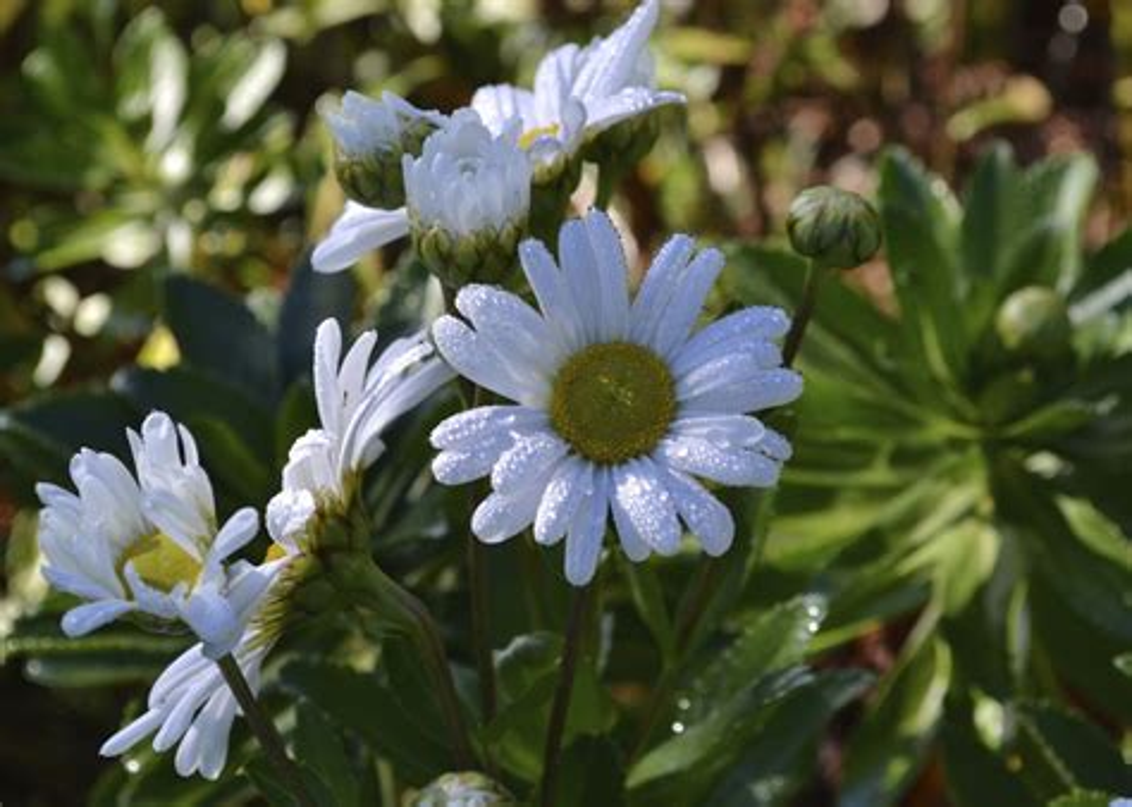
object width the yellow pollen disc located at column 612, row 402 (inches)	0.8
length (the flower bud located at column 469, row 201) (inches)	1.1
breadth of the flower bud located at column 469, row 201 (inches)	0.8
